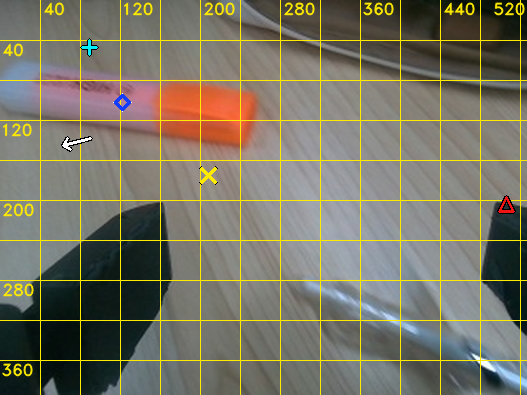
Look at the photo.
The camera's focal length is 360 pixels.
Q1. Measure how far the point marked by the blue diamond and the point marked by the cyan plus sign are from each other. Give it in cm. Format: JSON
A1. {"answer_cm": 6.6}

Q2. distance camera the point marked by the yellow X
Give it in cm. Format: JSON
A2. {"answer_cm": 15.1}

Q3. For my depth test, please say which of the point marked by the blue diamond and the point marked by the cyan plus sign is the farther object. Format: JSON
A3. {"answer": "point marked by the cyan plus sign"}

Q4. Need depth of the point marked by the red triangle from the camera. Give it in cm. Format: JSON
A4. {"answer_cm": 7.8}

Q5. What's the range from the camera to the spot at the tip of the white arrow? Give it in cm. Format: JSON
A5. {"answer_cm": 16.6}

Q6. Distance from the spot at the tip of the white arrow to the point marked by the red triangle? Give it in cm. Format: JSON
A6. {"answer_cm": 17.1}

